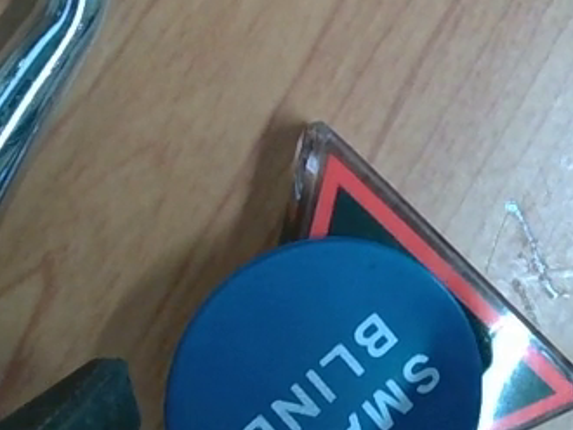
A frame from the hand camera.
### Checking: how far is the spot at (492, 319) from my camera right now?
roughly 11.0 centimeters

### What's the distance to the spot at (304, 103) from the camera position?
roughly 11.2 centimeters

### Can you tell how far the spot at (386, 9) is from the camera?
roughly 11.2 centimeters

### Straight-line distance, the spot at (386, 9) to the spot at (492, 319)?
roughly 5.5 centimeters

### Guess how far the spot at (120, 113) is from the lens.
roughly 10.7 centimeters

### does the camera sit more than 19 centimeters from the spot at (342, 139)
no

